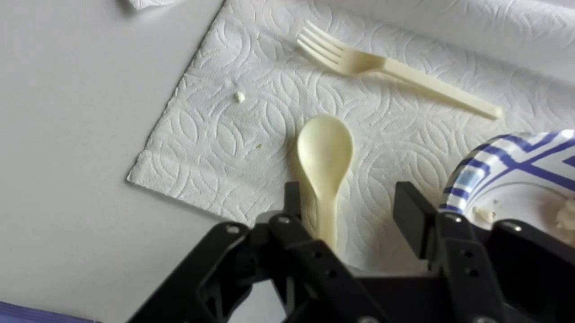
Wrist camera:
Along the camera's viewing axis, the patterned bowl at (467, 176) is 7 in out.
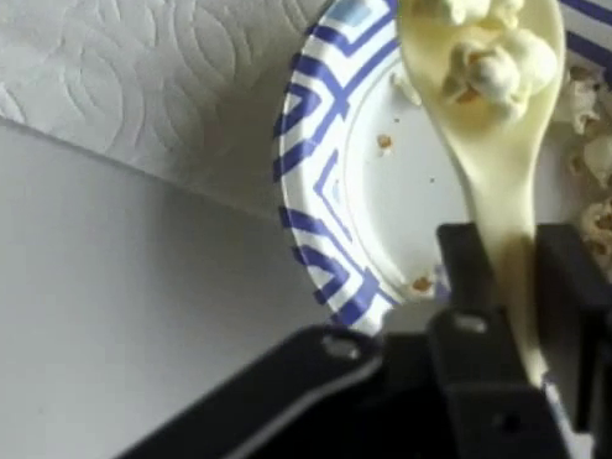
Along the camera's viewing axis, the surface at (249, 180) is 11 in out.
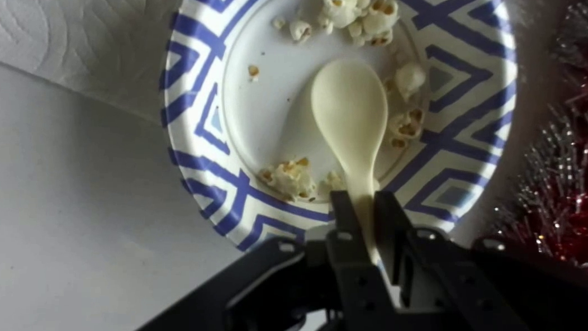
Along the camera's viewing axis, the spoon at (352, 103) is 7 in out.
